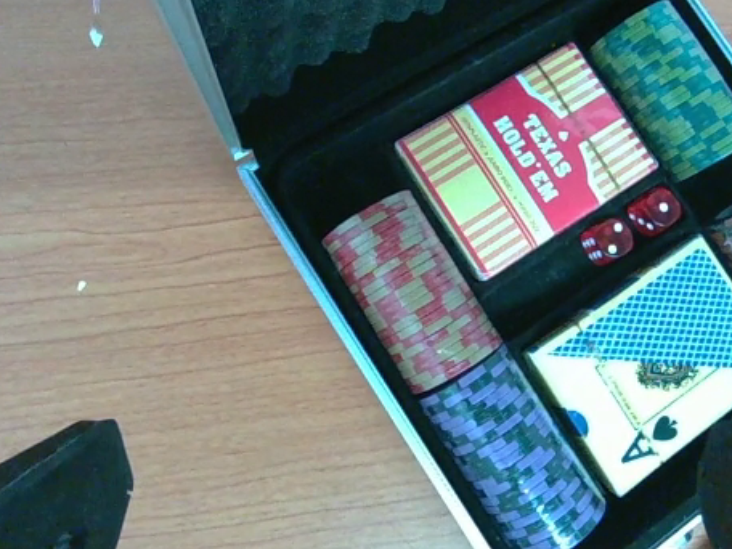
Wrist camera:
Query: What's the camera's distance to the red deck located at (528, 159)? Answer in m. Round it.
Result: 0.25
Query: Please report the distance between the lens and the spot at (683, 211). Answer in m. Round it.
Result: 0.26
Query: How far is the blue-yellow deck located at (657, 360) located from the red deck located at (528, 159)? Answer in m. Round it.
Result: 0.09
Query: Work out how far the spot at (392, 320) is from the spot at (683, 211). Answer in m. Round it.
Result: 0.14
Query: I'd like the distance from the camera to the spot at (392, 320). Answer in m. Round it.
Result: 0.23
